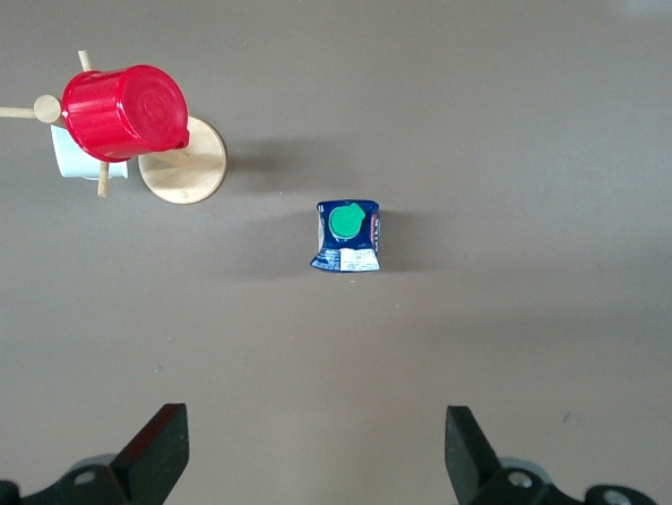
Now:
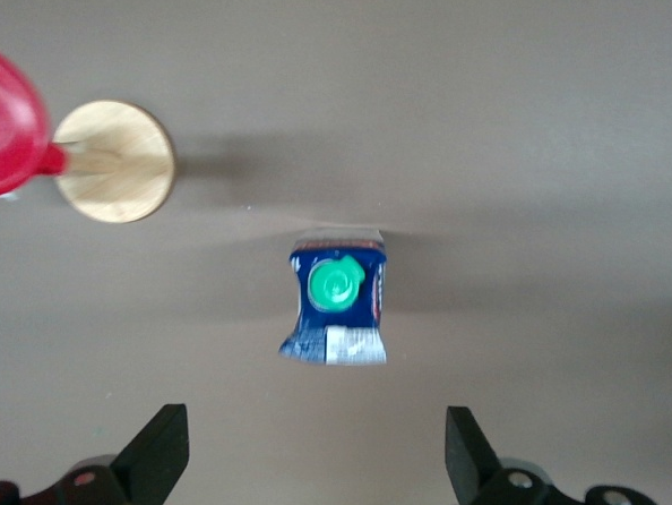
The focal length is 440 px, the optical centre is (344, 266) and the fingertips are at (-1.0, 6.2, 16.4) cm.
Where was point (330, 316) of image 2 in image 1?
[343, 241]
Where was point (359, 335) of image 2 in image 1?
[361, 254]
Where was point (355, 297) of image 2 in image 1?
[359, 229]
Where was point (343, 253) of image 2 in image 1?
[351, 202]
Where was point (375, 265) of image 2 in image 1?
[372, 209]
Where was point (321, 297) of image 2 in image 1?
[337, 229]
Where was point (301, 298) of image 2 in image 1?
[324, 229]
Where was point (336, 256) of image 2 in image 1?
[347, 204]
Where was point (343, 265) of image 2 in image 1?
[351, 209]
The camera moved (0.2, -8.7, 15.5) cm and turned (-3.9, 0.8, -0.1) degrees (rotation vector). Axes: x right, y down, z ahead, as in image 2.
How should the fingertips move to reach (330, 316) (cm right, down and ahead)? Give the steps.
Match in image 1: (343, 241)
Lens distortion: small
Corrected for the turn = (343, 241) rotated by (3.9, -0.8, 0.1) degrees = (337, 211)
Shift in y = 211 - 316 = -105 px
Pixels from centre = 211 - 266 = -55 px
Depth = (focal length · move down - pixels from centre · move ahead) / shift = (440 · (-8.7) - (-55) · 15.5) / (-105) = (-3828 - (-852.5)) / (-105) = -2975.5 / (-105) = 28.3 cm
Right of the camera = (x - centre x) · depth / focal length = (330 - 344) · 28.3 / 440 = -0.9 cm
Down from the camera = (y - centre y) · depth / focal length = (316 - 266) · 28.3 / 440 = 3.2 cm
From the fingertips = (right, down, depth) - fingertips = (-0.9, 3.2, 28.3) - (-1.0, 6.2, 16.4) = (0.1, -3.0, 11.9) cm
Between the fingers? no
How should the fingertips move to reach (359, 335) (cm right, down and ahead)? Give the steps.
Match in image 1: (361, 254)
Lens distortion: small
Corrected for the turn = (361, 254) rotated by (3.9, -0.8, 0.1) degrees = (355, 224)
Shift in y = 224 - 335 = -111 px
Pixels from centre = 224 - 266 = -42 px
Depth = (focal length · move down - pixels from centre · move ahead) / shift = (440 · (-8.7) - (-42) · 15.5) / (-111) = (-3828 - (-651)) / (-111) = -3177 / (-111) = 28.6 cm
Right of the camera = (x - centre x) · depth / focal length = (359 - 344) · 28.6 / 440 = 1.0 cm
Down from the camera = (y - centre y) · depth / focal length = (335 - 266) · 28.6 / 440 = 4.5 cm
From the fingertips = (right, down, depth) - fingertips = (1.0, 4.5, 28.6) - (-1.0, 6.2, 16.4) = (2.0, -1.7, 12.2) cm
Between the fingers? no
